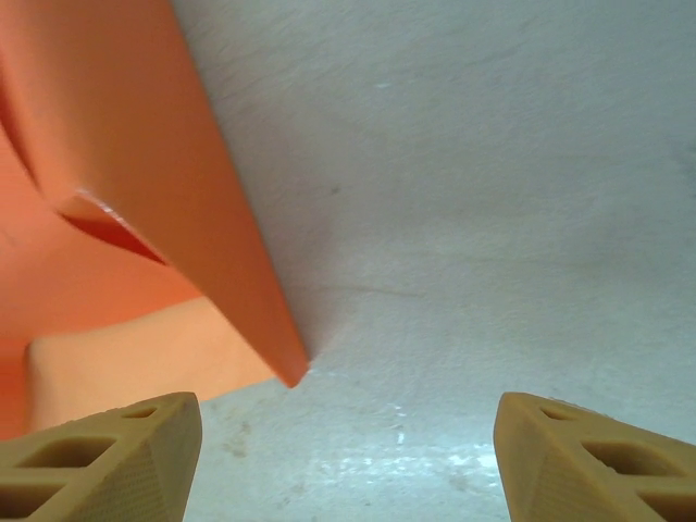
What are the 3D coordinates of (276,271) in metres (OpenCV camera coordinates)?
(-0.026, 0.005, 0.162)

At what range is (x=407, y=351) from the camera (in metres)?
0.147

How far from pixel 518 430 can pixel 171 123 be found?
129 millimetres

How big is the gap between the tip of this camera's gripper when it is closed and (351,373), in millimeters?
62

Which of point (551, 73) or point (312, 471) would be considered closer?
point (551, 73)

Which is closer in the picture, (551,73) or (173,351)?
(551,73)

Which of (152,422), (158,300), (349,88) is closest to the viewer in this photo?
(152,422)

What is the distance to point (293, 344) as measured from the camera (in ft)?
0.508

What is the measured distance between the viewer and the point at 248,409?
6.78 inches

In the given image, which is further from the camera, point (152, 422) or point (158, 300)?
point (158, 300)

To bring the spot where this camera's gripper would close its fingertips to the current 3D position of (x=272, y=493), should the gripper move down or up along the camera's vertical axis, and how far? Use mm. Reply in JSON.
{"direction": "down", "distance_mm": 61}

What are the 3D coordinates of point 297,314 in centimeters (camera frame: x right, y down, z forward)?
(-1.8, 2.1, 16.0)

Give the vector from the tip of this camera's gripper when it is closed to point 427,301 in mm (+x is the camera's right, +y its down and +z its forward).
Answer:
(27, -19, 49)

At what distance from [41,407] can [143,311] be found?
0.293ft

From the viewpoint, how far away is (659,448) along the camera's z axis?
2.66 inches

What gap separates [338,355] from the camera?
0.512ft

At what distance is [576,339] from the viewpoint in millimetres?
129

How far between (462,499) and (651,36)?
5.98 inches

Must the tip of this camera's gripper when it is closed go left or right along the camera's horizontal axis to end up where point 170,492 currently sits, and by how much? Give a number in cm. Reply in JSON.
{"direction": "left", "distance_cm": 3.4}

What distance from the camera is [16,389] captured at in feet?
0.696

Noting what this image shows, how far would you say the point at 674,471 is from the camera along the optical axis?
0.206 feet

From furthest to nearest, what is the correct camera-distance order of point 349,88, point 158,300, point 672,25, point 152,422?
1. point 158,300
2. point 349,88
3. point 672,25
4. point 152,422

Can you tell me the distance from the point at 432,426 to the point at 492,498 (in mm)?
30

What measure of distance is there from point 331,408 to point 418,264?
2.49 inches

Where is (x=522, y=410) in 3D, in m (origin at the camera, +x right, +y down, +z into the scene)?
(0.034, 0.029, 0.081)

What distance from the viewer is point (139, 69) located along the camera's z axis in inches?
5.20

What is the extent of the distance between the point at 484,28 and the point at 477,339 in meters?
0.097
